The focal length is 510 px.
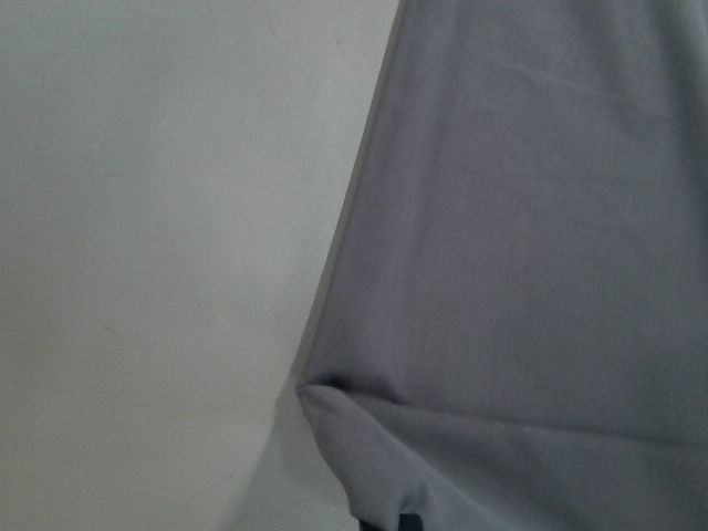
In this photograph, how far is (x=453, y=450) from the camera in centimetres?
22.0

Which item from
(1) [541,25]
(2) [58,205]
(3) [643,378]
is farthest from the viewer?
(1) [541,25]

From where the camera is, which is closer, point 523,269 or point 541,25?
point 523,269

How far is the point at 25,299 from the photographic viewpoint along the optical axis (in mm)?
211

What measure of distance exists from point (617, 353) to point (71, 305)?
0.803 feet

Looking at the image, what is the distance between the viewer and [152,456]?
0.684 ft

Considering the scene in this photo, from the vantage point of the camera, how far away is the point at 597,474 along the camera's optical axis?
9.02 inches

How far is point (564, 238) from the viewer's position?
9.86 inches

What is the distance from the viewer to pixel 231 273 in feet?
0.738

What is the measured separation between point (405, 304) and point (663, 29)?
0.693 feet

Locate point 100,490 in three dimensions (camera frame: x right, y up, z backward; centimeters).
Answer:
(-10.1, -8.8, -20.4)

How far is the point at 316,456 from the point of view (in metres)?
0.218

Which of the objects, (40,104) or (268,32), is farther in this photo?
(268,32)

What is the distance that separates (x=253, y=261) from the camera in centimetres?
22.7

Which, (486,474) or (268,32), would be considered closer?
(486,474)

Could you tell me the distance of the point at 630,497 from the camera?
22.9 centimetres

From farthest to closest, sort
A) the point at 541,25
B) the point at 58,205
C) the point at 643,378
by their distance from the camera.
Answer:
the point at 541,25 → the point at 643,378 → the point at 58,205

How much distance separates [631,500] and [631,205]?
0.140 meters

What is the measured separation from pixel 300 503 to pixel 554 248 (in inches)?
6.47

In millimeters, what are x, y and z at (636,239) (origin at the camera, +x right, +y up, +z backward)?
(140, 14, -255)

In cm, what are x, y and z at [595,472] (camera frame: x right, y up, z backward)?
(10.8, -9.1, -22.9)

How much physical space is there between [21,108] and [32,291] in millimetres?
80

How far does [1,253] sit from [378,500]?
0.180m
